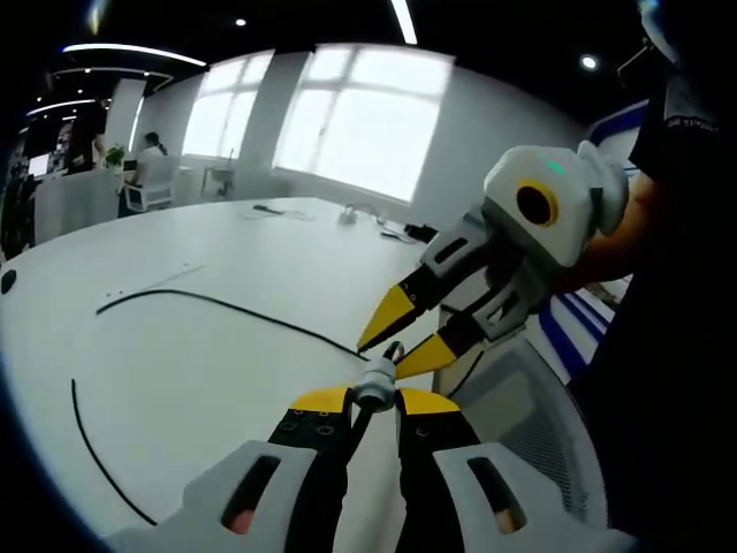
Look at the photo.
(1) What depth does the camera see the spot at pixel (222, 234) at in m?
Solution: 0.718
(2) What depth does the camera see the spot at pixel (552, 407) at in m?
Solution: 0.191
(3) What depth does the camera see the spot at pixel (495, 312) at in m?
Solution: 0.136
